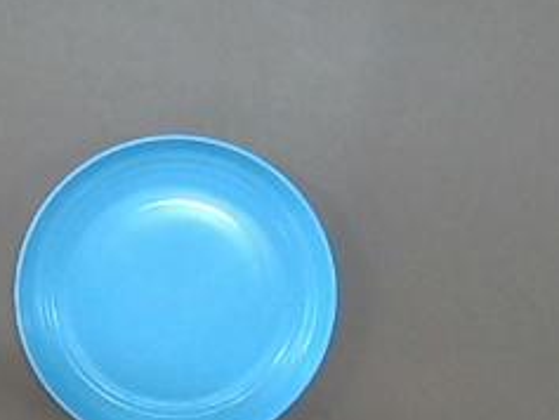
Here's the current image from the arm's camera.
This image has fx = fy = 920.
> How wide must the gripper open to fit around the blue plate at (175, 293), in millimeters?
198mm
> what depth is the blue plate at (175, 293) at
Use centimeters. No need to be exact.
58cm
